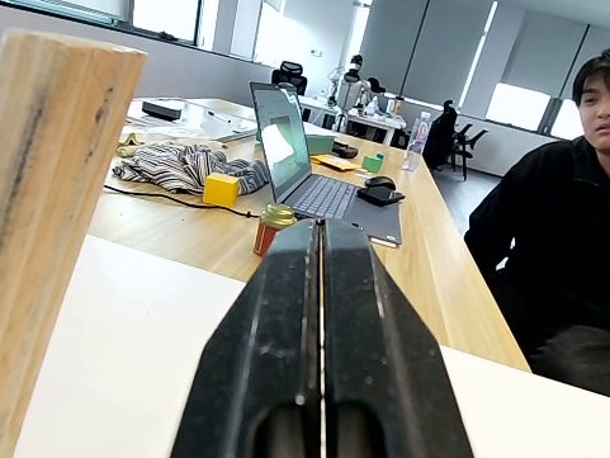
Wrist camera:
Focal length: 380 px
If you measured straight from the spot at pixel (187, 227) to the spot at pixel (67, 140) with a ruler, what would you get? A rough figure will do. Write numbers in words.

fifty-one centimetres

If you measured straight from the spot at pixel (605, 122) to the spot at pixel (117, 137) with a ruler, what would you get? A rough figure will do. Write numbers in words.

one hundred three centimetres

If you measured straight from the spot at pixel (71, 70) to the spot at pixel (97, 187) with a ruler, what would you get? A rough figure will do. Write numbers in words.

four centimetres

How far away does the spot at pixel (187, 227) sit from the point where this was shot? A rough figure will do. Write numbers in words.

sixty centimetres

Give me the range from the camera to the spot at pixel (71, 70). A rough figure will do. Write numbers in words.

nine centimetres

The spot at pixel (117, 137) or the spot at pixel (605, 122): which one is nearer the camera?

the spot at pixel (117, 137)

Need depth of the spot at pixel (459, 270) from the camera. A rough figure will do. Write numbers in words.

seventy-three centimetres

What's the distance to the spot at pixel (97, 187) from the camera position? A rough figure will do. Write numbers in words.

twelve centimetres

